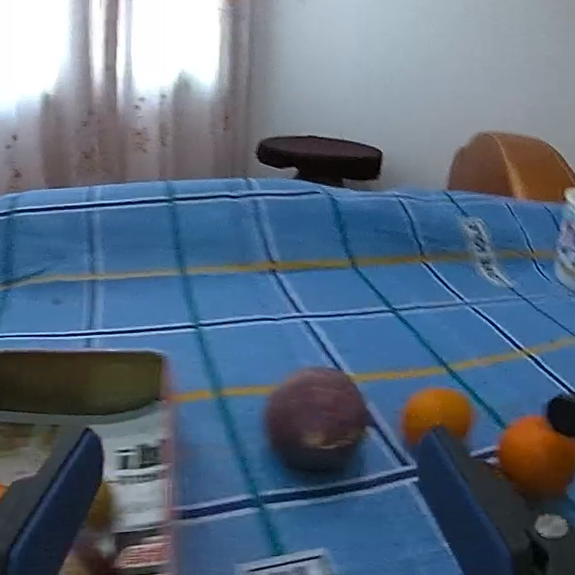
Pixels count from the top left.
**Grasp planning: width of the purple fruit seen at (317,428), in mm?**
49 millimetres

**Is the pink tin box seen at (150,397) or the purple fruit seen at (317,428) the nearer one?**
the purple fruit

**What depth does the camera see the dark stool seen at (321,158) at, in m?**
1.989 metres

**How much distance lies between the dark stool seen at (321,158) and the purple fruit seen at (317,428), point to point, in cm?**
195.0 centimetres

